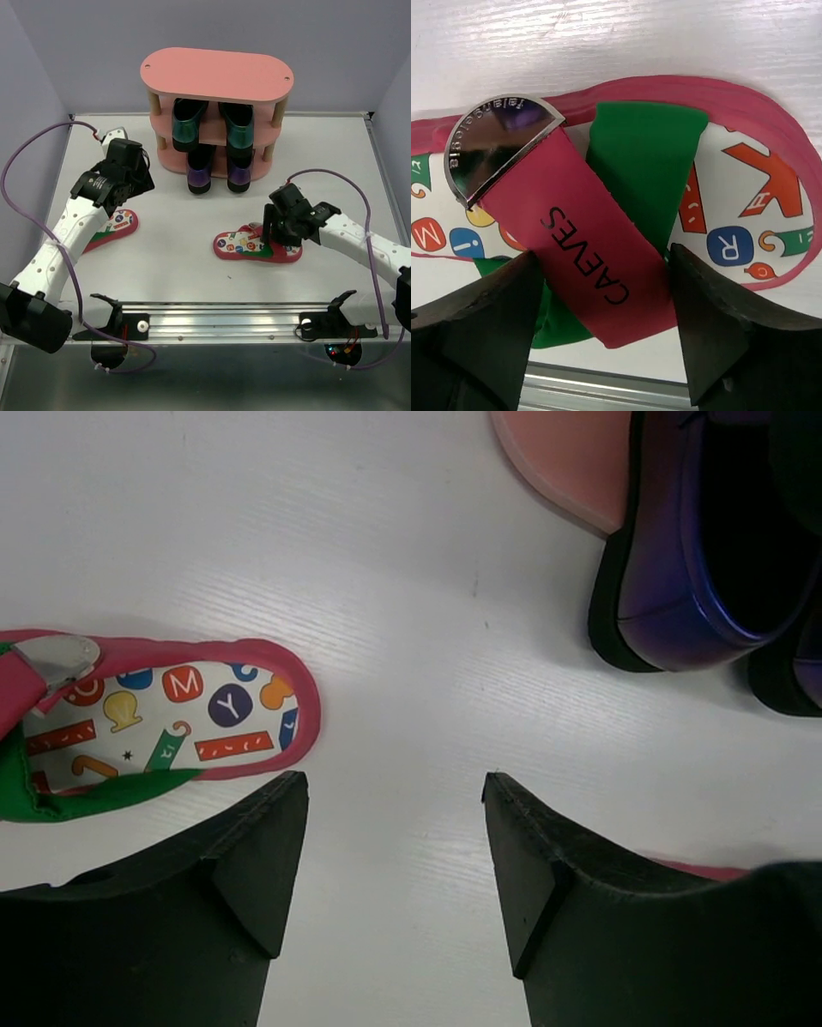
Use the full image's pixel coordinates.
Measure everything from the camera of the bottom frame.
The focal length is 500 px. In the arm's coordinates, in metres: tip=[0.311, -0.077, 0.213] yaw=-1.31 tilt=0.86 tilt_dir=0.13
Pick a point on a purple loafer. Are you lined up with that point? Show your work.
Purple loafer: at (694, 579)
Where the gripper would land if lowered straight down: (362, 738)
Error right in the image ~ 0.158 m
Error up in the image ~ 0.083 m
Image right, in the arm's axes = (cos(yaw), sin(yaw)) = (cos(-1.31), sin(-1.31)) = (0.258, -0.966)
Image up, in the arm's axes = (-sin(yaw), cos(yaw)) = (0.966, 0.258)
Move = error right * image right + error up * image up = 0.158 * (0.258, -0.966) + 0.083 * (0.966, 0.258) = (0.121, -0.131) m
New position = tip + move = (0.311, -0.077) + (0.121, -0.131) = (0.432, -0.208) m
Length of the move = sqrt(0.121**2 + (-0.131)**2) = 0.178 m
Lined up (within 0.02 m)? 0.178 >= 0.02, so no
